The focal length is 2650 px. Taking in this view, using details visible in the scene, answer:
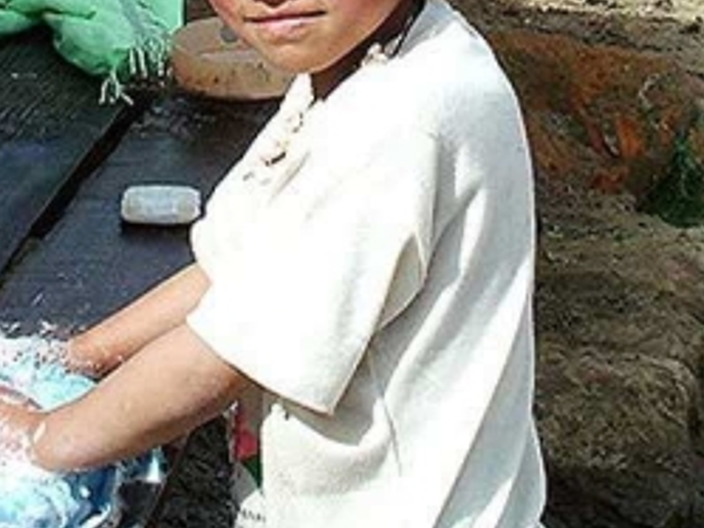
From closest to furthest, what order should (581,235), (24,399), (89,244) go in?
(24,399) < (89,244) < (581,235)

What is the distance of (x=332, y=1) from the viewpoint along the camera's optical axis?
2699mm

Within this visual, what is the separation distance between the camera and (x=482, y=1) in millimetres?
10425

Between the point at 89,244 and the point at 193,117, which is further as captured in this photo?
the point at 193,117

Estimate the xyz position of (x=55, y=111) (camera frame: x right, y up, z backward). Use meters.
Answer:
(-0.60, 0.31, -5.31)

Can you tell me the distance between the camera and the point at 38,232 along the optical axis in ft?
15.3

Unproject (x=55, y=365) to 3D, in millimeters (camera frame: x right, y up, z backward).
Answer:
(-391, -134, -3487)

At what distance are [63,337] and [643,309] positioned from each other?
363 cm

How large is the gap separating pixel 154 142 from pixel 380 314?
8.62 ft

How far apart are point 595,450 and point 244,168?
11.9 feet

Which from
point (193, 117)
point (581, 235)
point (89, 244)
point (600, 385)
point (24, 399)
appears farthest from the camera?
point (581, 235)

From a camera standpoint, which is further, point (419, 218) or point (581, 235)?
point (581, 235)

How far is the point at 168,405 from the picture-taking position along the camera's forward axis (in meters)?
2.80

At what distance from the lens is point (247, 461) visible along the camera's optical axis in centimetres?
296

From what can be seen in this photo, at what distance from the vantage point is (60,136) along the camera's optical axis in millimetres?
5140

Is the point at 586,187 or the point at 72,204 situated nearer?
the point at 72,204

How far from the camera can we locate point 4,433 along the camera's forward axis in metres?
3.18

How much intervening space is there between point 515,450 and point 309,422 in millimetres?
220

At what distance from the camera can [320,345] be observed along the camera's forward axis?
2.64 meters

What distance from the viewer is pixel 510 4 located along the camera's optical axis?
35.1 ft

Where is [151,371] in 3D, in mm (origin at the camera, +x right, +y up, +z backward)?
(-213, -114, -2808)

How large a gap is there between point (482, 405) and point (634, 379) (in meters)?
4.19

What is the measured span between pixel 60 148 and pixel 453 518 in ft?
8.04
